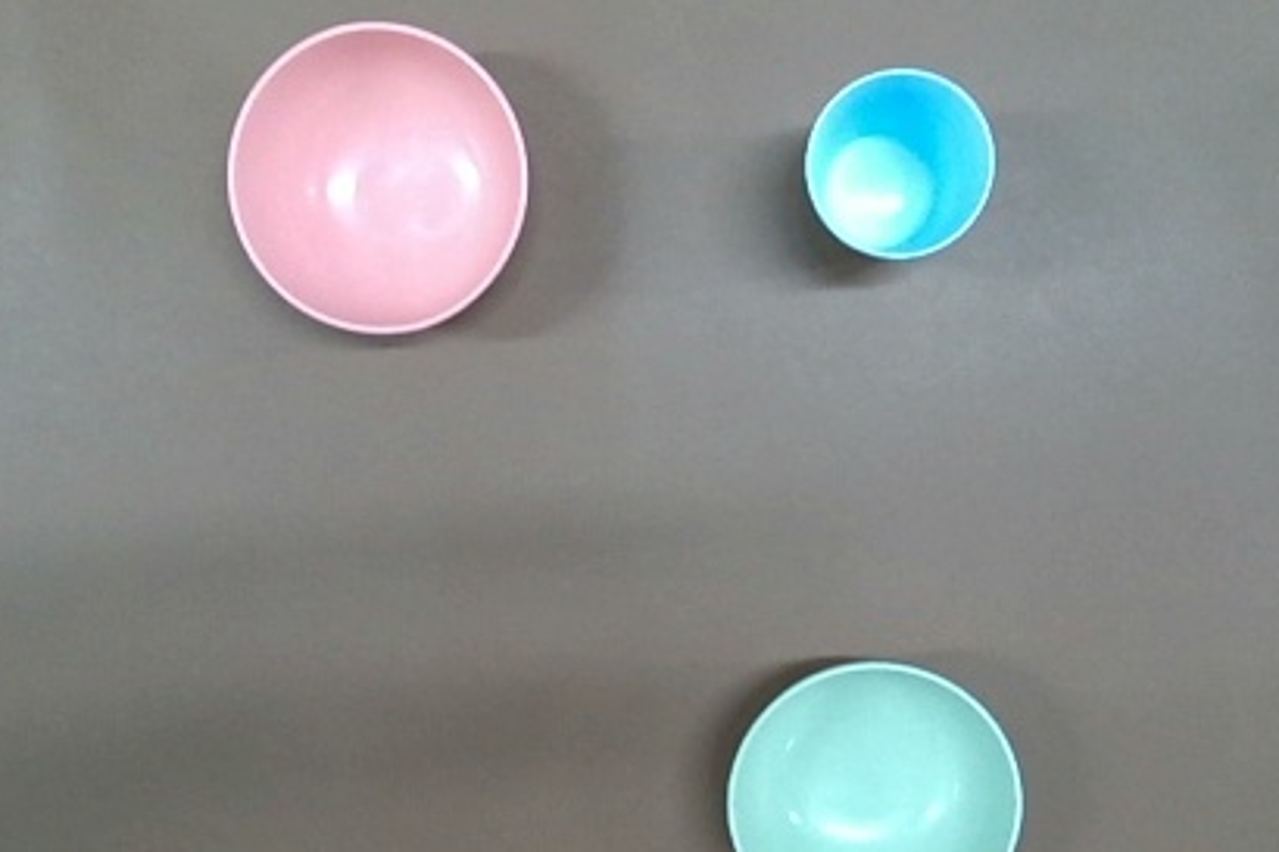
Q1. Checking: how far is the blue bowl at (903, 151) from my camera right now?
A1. It's about 555 mm away.

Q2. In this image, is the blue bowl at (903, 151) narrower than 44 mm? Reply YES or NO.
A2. NO

